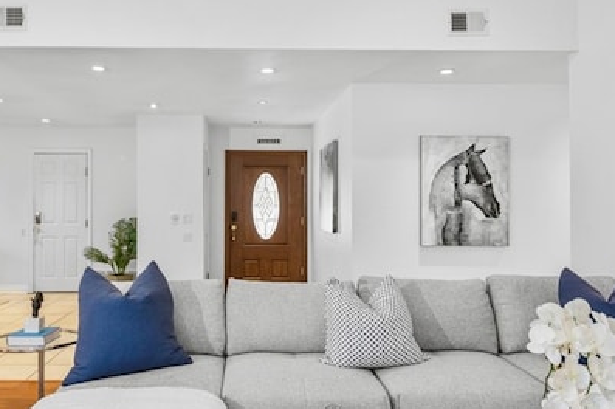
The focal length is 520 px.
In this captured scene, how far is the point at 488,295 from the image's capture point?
2949mm

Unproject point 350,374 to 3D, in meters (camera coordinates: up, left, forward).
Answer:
(-0.75, -0.19, 2.39)

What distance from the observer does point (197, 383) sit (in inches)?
86.8

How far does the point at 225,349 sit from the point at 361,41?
1999mm

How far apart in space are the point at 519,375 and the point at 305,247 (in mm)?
4824

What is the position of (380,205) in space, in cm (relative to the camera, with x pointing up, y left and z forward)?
(0, -58, 439)

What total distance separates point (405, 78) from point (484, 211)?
1.27m

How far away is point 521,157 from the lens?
454cm

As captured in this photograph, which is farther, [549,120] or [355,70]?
[549,120]

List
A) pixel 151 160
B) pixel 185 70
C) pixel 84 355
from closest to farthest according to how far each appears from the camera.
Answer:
pixel 84 355
pixel 185 70
pixel 151 160

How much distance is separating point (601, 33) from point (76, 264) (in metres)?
6.49

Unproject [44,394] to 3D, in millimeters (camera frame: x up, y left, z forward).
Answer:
(-1104, 1534, 2951)

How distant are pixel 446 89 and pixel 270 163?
124 inches

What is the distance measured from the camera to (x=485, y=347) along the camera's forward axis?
2.80 m

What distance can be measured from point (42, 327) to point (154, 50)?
173 centimetres

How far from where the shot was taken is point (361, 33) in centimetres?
326

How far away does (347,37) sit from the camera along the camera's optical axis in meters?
3.26

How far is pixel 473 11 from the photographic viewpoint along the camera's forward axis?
3.33 m

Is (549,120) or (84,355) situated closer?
(84,355)

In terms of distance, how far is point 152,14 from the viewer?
309 cm

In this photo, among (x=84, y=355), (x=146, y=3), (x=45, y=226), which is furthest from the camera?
(x=45, y=226)

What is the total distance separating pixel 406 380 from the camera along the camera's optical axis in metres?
2.33

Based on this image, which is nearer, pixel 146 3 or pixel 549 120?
pixel 146 3
